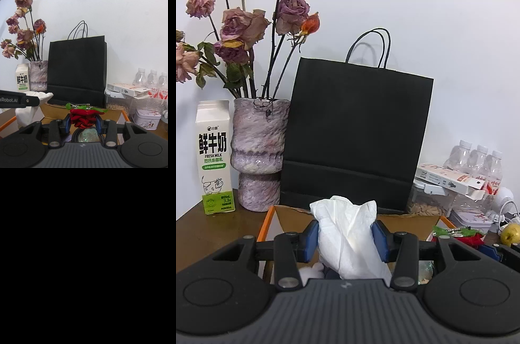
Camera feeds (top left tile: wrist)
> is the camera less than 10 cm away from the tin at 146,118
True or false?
false
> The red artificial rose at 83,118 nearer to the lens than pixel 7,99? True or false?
false
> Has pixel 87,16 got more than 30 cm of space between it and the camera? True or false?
true
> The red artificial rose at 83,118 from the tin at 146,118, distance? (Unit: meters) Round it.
0.29 m or so.
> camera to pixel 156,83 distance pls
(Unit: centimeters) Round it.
Roughly 35 cm from the viewpoint.
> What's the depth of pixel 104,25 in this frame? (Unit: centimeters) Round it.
About 40 cm.
